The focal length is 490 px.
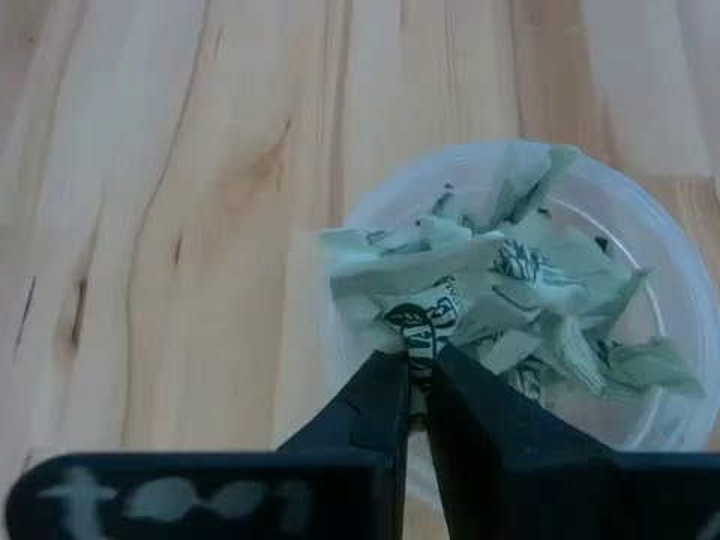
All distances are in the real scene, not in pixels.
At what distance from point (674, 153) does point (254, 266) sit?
0.18 m

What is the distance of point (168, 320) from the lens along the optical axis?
7.36 inches

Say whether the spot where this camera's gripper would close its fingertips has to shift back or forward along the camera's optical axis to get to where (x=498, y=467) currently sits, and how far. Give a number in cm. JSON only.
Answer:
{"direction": "back", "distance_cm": 5.1}

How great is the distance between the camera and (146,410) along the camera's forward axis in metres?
0.18

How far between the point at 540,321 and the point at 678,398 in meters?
0.04

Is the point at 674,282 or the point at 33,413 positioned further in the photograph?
the point at 33,413

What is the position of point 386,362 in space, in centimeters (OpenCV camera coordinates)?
(0.5, 1.7, 9.0)

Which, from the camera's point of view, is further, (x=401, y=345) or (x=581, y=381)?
(x=581, y=381)

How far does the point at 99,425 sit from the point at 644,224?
19.1 cm

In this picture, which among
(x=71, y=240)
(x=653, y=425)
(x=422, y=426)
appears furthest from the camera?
(x=71, y=240)

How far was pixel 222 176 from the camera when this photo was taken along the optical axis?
0.683 ft

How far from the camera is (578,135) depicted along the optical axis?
20.7 centimetres

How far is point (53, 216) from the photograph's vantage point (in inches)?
8.08

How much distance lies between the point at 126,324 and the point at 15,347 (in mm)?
42

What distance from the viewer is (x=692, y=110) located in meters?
0.21

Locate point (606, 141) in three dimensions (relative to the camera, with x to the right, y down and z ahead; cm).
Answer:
(10.6, -5.5, 20.5)

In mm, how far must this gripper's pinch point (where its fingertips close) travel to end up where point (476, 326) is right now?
17

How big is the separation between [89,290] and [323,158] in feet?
0.35

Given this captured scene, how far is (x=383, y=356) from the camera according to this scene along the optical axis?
0.305 ft

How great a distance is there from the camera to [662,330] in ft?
0.43

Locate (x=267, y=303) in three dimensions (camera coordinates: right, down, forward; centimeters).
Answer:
(-3.5, 1.3, 18.7)

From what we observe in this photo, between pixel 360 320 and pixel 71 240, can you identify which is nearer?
pixel 360 320

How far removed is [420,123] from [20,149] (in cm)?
17.7

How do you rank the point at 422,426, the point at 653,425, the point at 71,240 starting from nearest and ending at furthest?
the point at 422,426
the point at 653,425
the point at 71,240

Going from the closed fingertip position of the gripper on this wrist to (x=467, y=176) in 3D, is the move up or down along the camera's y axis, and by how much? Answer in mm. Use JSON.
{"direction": "up", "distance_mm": 49}

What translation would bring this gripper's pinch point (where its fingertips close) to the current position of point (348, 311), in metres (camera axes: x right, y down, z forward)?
(-0.016, -0.010, 0.014)

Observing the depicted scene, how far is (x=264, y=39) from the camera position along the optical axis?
23.4 centimetres
